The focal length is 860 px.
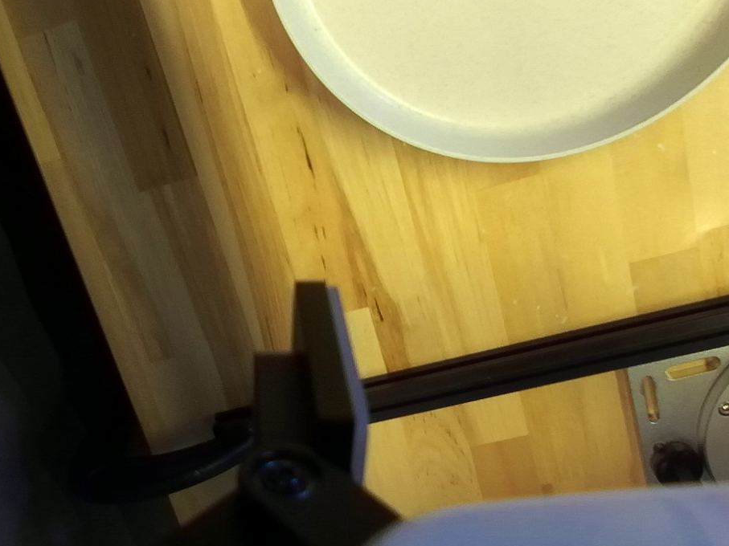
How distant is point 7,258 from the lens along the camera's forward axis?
606 mm

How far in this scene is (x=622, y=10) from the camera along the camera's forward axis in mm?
448

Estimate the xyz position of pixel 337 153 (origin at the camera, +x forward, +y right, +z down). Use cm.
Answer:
(46.2, -1.6, -6.3)

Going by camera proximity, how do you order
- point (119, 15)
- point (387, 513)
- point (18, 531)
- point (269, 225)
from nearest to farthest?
point (387, 513), point (119, 15), point (269, 225), point (18, 531)

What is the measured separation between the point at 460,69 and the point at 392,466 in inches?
9.18

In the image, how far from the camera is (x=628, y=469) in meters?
0.528

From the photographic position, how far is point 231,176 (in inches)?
18.20

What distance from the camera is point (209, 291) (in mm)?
482

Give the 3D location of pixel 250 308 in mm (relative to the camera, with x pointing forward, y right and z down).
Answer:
(487, -66, 21)

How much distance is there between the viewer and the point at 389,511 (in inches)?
3.81

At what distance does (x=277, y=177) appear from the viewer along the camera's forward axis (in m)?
0.464

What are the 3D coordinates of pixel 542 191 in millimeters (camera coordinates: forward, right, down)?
(474, 91, -42)

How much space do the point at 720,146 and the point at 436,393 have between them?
0.632 ft

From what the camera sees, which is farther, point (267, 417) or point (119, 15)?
point (119, 15)

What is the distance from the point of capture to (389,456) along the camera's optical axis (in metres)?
0.521

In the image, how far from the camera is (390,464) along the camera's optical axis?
0.522 metres

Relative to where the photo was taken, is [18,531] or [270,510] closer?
[270,510]

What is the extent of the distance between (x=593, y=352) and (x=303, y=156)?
0.634 ft

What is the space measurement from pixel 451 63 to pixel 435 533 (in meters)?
0.394

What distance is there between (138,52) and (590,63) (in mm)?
227

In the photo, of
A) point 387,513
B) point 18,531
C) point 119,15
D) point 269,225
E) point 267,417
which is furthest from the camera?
point 18,531

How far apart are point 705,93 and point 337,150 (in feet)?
0.598

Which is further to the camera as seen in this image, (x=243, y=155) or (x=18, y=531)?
(x=18, y=531)
